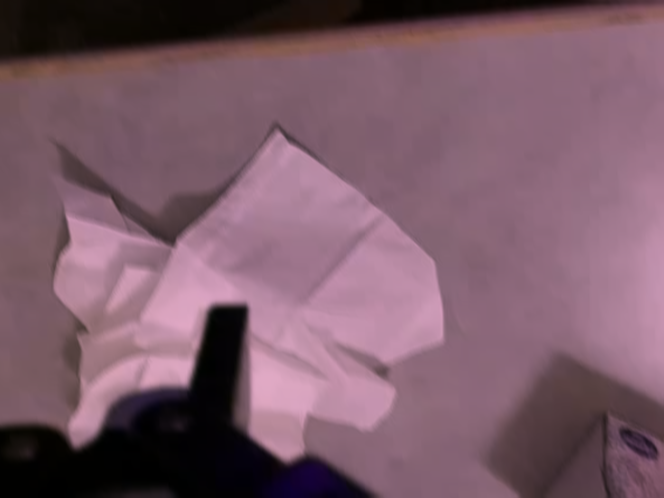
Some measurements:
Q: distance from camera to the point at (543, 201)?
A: Close to 59.9 centimeters.
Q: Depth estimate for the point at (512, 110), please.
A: Roughly 58.0 centimeters from the viewpoint.
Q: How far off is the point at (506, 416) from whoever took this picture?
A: Somewhere near 67.4 centimeters.
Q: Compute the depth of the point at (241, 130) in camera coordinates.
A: Approximately 63.5 centimeters.
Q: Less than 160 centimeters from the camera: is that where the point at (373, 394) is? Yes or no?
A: Yes
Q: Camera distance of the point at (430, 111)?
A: Estimated at 59.4 centimeters.
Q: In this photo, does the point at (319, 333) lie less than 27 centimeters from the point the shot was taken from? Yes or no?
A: No
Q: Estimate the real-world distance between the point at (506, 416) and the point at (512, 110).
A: Estimated: 24.5 centimeters.
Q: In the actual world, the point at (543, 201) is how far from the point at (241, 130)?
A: Looks like 22.5 centimeters.
